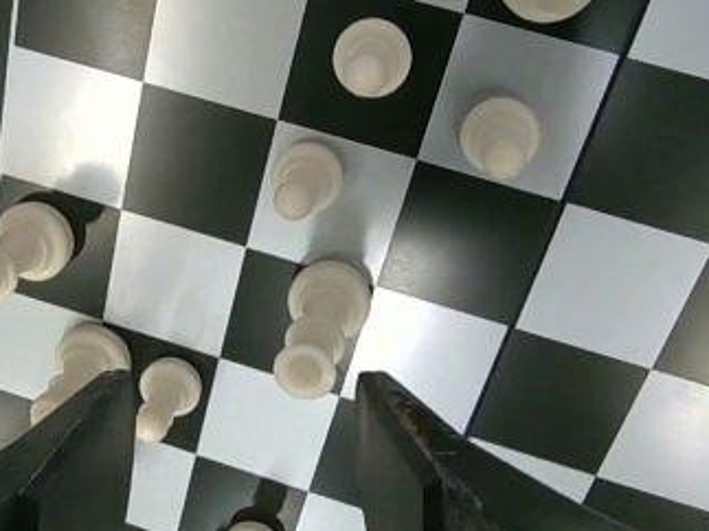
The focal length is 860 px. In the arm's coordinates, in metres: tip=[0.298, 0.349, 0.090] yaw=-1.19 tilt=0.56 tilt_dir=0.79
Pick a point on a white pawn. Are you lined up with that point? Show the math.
White pawn: pixel (330, 297)
Spot straight below the gripper: (282, 316)
Offset right in the picture ≈ 0.009 m
Offset up in the picture ≈ 0.000 m
Picture right, in the arm's axes = (cos(yaw), sin(yaw)) = (cos(-1.19), sin(-1.19)) = (0.372, -0.928)
Picture up, in the arm's axes = (-sin(yaw), cos(yaw)) = (0.928, 0.372)
Move = offset right · picture right + offset up · picture up = 0.009 · (0.372, -0.928) + 0.000 · (0.928, 0.372) = (0.003, -0.008) m
Goal = tip + move = (0.298, 0.349) + (0.003, -0.008) = (0.301, 0.341) m
Length of the move = √(0.003² + (-0.008)²) = 0.009 m
Lined up (within 0.02 m)? 0.009 < 0.02, so yes
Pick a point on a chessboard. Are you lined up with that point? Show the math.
Chessboard: pixel (637, 319)
Spot straight below the gripper: (282, 316)
Offset right in the picture ≈ 0.076 m
Offset up in the picture ≈ -0.004 m
Picture right, in the arm's axes = (cos(yaw), sin(yaw)) = (cos(-1.19), sin(-1.19)) = (0.372, -0.928)
Picture up, in the arm's axes = (-sin(yaw), cos(yaw)) = (0.928, 0.372)
Move = offset right · picture right + offset up · picture up = 0.076 · (0.372, -0.928) + (-0.004) · (0.928, 0.372) = (0.025, -0.072) m
Goal = tip + move = (0.298, 0.349) + (0.025, -0.072) = (0.323, 0.277) m
Length of the move = √(0.025² + (-0.072)²) = 0.076 m
Lined up (within 0.02 m)? 0.076 ≥ 0.02, so no
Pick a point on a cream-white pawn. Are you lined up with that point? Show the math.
Cream-white pawn: pixel (167, 387)
Spot straight below the gripper: (282, 316)
Offset right in the picture ≈ -0.033 m
Offset up in the picture ≈ -0.030 m
Picture right, in the arm's axes = (cos(yaw), sin(yaw)) = (cos(-1.19), sin(-1.19)) = (0.372, -0.928)
Picture up, in the arm's axes = (-sin(yaw), cos(yaw)) = (0.928, 0.372)
Move = offset right · picture right + offset up · picture up = -0.033 · (0.372, -0.928) + (-0.030) · (0.928, 0.372) = (-0.040, 0.019) m
Goal = tip + move = (0.298, 0.349) + (-0.040, 0.019) = (0.258, 0.368) m
Length of the move = √((-0.040)² + 0.019²) = 0.044 m
Lined up (within 0.02 m)? 0.044 ≥ 0.02, so no
